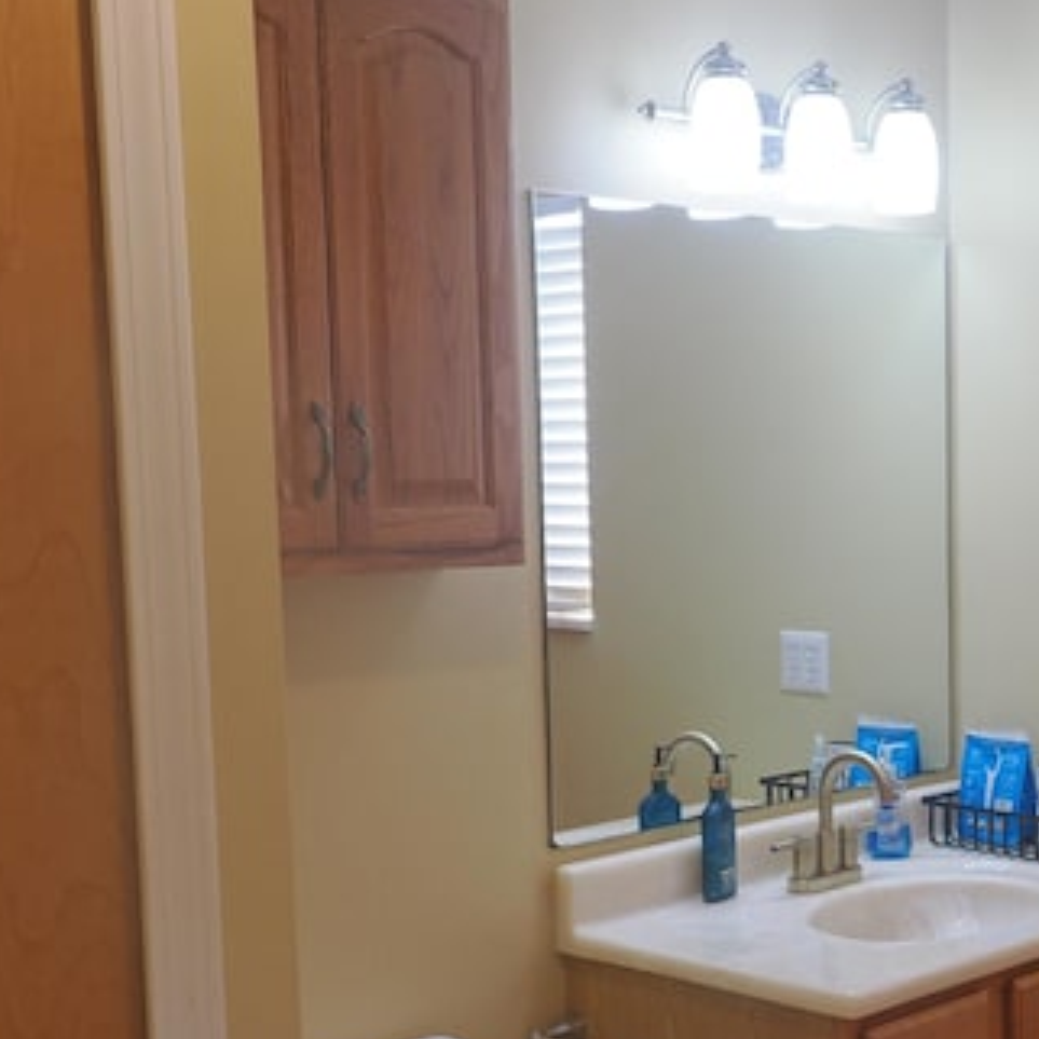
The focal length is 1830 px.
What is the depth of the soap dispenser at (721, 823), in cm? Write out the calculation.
Opposite edges: (718, 759), (721, 902)
True span ≈ 22.3 cm
Apparent span = √((721 − 718)² + (902 − 759)²) = 143 px
Depth = focal length × true span ÷ apparent span = 1830 × 22.3 ÷ 143 = 285.4 cm
